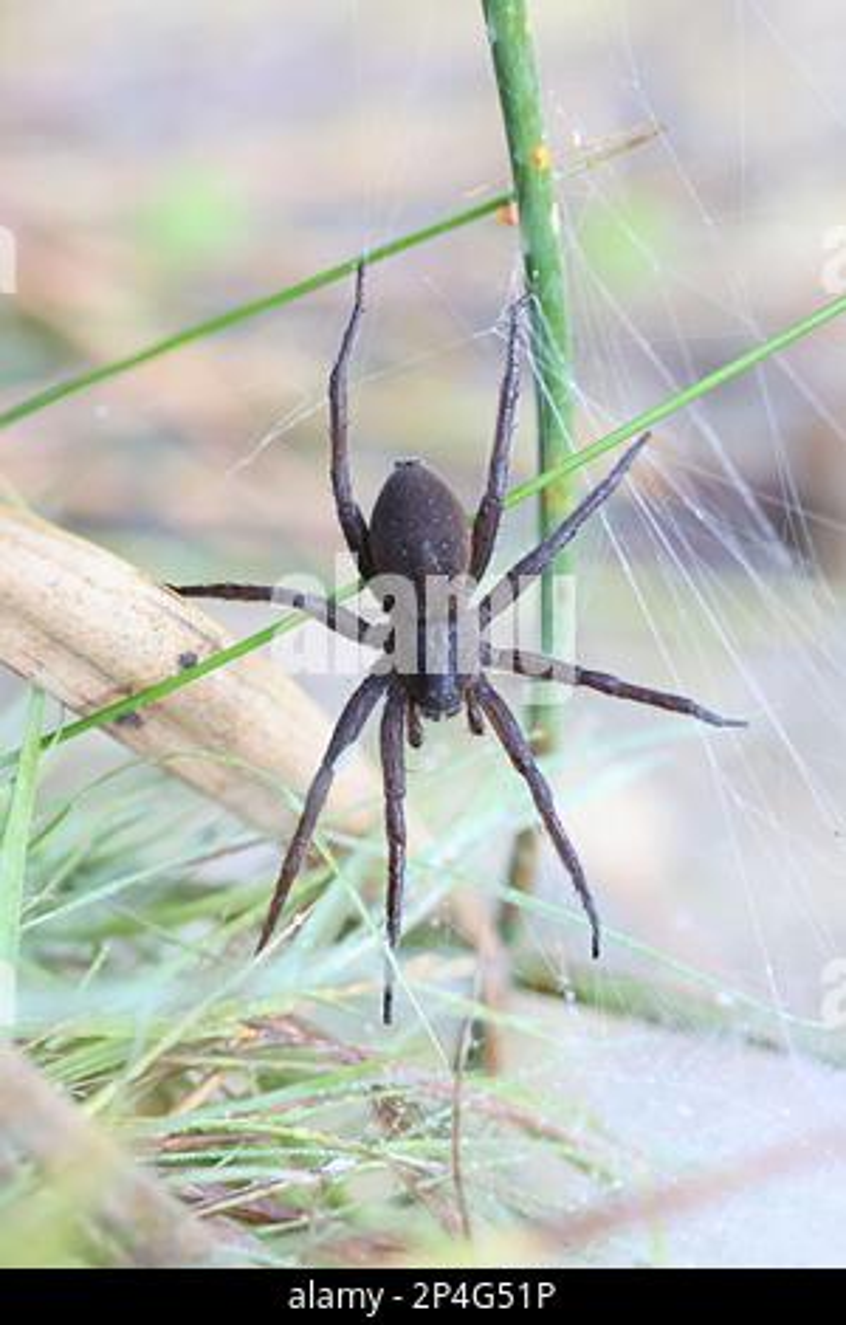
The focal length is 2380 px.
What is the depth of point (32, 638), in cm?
16.3
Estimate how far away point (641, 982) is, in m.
0.194
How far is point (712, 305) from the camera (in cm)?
21.6
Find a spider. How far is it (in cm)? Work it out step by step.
Position in the image: (438, 632)
Edges: (359, 266), (387, 1021)
Apparent size = sqrt((387 - 359)**2 + (1021 - 266)**2) = 756 px
Physical size ~ 5.9 cm
Distance = focal length * physical size / apparent size = 2380 * 5.9 / 756 = 18.6 cm
